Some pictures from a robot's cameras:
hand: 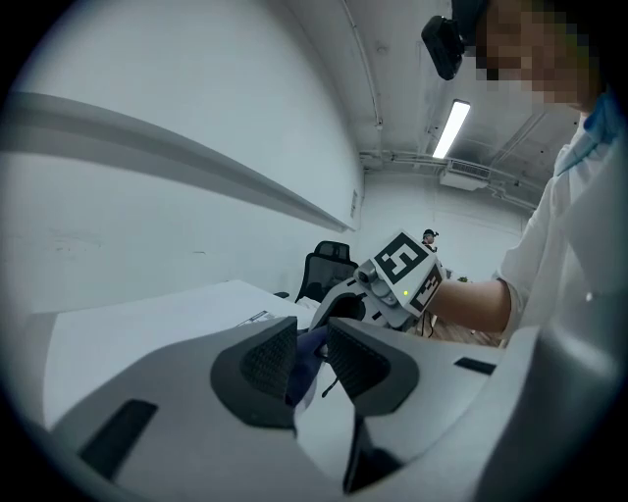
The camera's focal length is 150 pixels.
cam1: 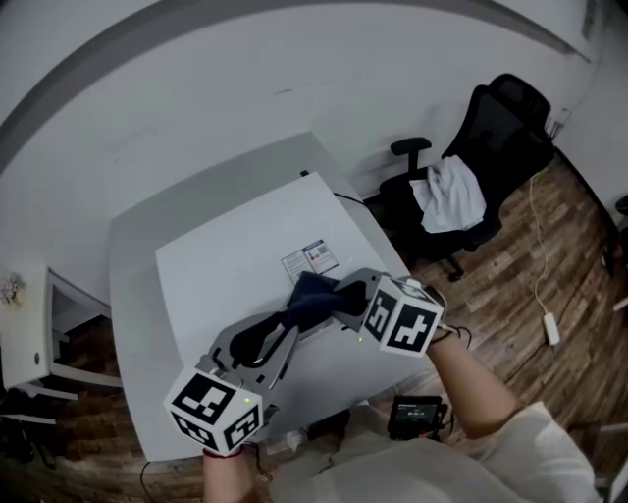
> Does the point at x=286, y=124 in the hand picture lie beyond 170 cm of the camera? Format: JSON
{"answer": false}
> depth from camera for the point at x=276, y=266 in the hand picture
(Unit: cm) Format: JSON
{"answer_cm": 130.0}
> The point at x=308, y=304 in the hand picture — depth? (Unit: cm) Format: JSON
{"answer_cm": 116.8}
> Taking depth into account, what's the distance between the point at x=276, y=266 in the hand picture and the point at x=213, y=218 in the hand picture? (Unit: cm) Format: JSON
{"answer_cm": 70.4}
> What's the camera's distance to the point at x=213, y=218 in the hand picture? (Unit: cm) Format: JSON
{"answer_cm": 72.0}
